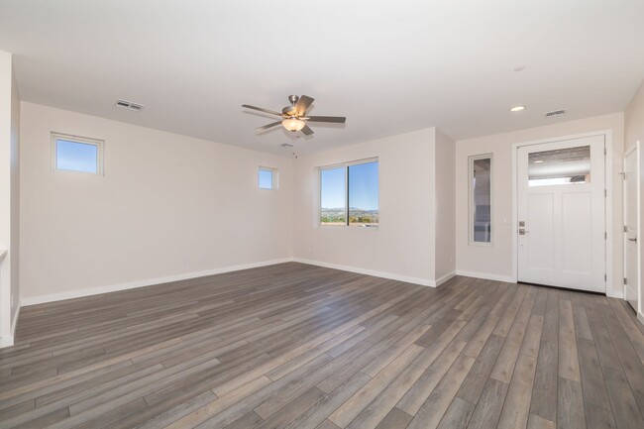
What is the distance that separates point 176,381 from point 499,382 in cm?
245

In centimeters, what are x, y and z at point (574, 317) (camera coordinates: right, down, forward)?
(310, 127, 338)

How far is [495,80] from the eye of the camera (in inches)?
123

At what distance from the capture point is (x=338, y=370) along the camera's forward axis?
225 centimetres

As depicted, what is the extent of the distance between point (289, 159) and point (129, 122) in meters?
3.62

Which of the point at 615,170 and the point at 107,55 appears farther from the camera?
the point at 615,170

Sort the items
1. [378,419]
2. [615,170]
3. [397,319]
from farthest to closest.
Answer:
[615,170]
[397,319]
[378,419]

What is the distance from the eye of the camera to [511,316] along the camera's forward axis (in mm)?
3410

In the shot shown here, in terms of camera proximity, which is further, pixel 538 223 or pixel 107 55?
pixel 538 223

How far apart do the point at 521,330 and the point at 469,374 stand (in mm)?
1298

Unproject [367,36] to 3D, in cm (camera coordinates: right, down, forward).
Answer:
(39, -154, 237)

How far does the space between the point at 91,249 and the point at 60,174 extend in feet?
3.92

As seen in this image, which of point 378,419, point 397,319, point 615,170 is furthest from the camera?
point 615,170

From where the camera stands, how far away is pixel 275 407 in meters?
1.82

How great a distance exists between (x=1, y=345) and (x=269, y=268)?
4.29 metres

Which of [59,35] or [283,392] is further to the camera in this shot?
[59,35]

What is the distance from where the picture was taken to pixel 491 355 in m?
2.49

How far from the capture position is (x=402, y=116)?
14.1 ft

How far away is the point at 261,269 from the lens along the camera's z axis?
6.26 m

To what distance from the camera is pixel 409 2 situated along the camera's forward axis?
2.00m

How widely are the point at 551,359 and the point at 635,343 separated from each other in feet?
3.52

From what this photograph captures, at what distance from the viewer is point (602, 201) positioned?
4.30 m

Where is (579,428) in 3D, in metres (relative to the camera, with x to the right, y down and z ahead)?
(1.53, 1.28, 1.64)
